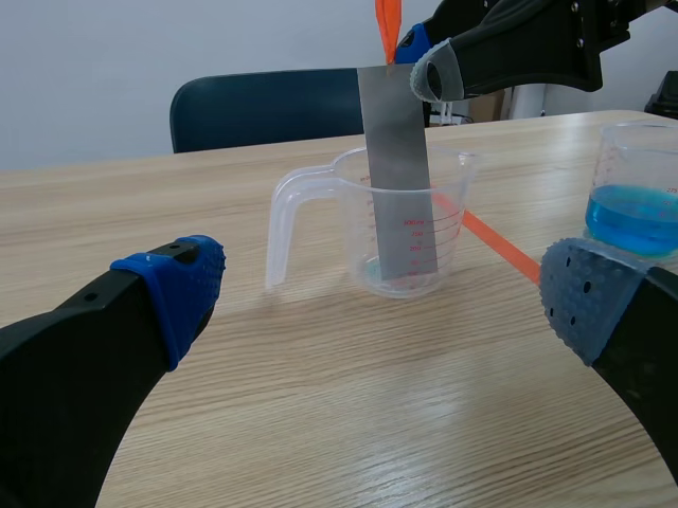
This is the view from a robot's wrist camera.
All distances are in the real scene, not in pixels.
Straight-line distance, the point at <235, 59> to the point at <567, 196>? 1.067 m
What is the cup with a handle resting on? On the wooden table.
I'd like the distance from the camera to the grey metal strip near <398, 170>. 0.298 m
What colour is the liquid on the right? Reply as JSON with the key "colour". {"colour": "blue"}
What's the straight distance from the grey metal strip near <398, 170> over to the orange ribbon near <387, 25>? 0.101 m
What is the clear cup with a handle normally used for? It is normally used for measuring and pouring liquids.
